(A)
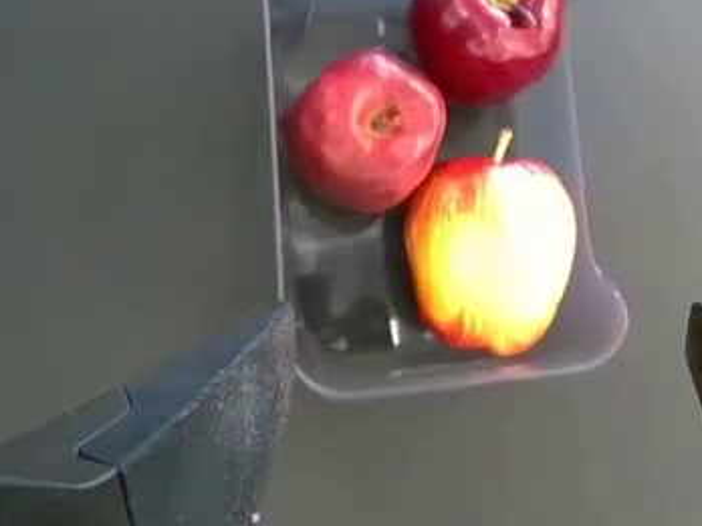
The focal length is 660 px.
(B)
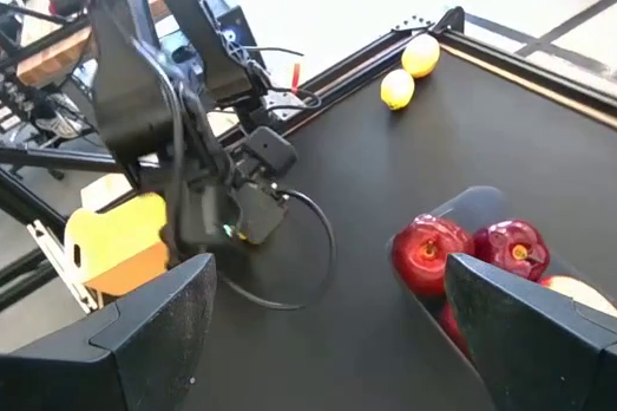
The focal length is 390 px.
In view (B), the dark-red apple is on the right.
